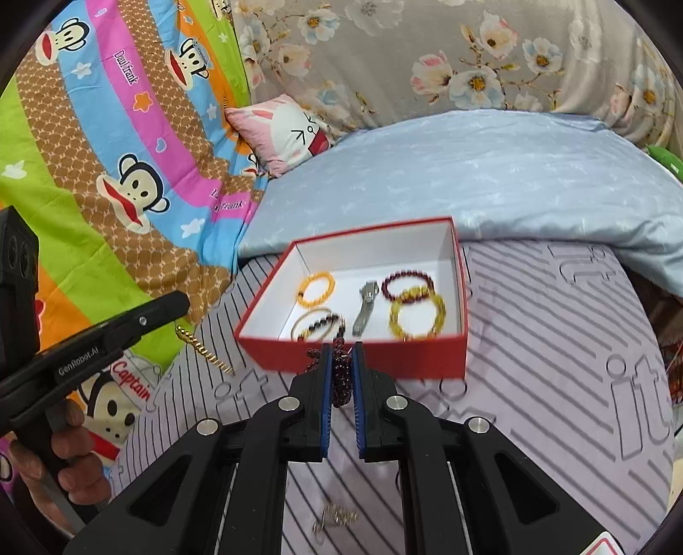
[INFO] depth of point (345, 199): 51.3 cm.
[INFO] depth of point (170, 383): 32.9 cm.
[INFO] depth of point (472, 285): 28.7 cm.
